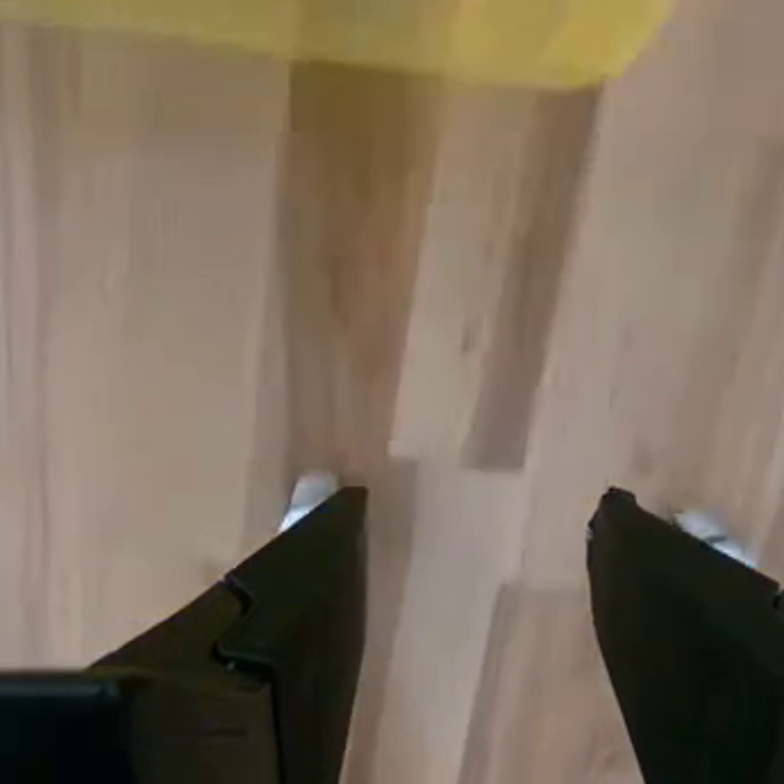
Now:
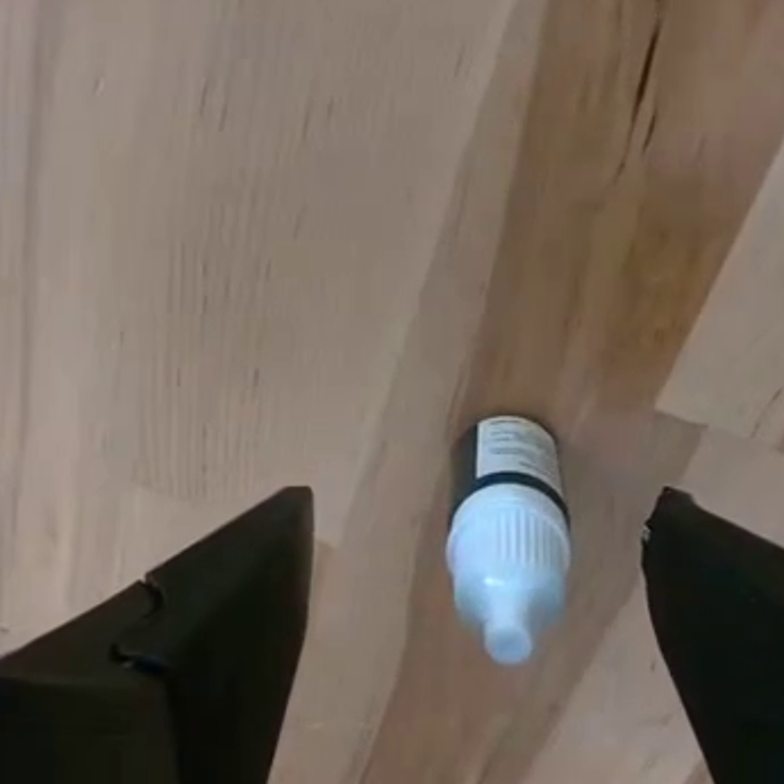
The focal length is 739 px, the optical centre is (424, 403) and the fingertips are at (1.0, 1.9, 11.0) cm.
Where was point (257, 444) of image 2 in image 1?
[181, 516]
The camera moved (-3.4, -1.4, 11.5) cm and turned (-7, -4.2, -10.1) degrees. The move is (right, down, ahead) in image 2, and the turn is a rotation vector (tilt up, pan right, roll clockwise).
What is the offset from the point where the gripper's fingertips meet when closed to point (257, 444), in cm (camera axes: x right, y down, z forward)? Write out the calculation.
Same point in image 1: (181, 516)
Lens distortion: small
Without the rotation = (181, 516) rotated by (7, 4.2, 10.1) degrees = (233, 386)
Shift in y = 386 - 444 = -58 px
Pixels from centre = 386 - 403 = -17 px
Depth = (focal length * move down - pixels from centre * move ahead) / shift = (739 * (-1.4) - (-17) * 11.5) / (-58) = (-1034.6 - (-195.5)) / (-58) = -839.1 / (-58) = 14.5 cm
Right of the camera = (x - centre x) * depth / focal length = (257 - 424) * 14.5 / 739 = -3.3 cm
Down from the camera = (y - centre y) * depth / focal length = (444 - 403) * 14.5 / 739 = 0.8 cm
Offset = (right, down, depth) - fingertips = (-3.3, 0.8, 14.5) - (1.0, 1.9, 11.0) = (-4.3, -1.1, 3.5) cm
Between the fingers? no
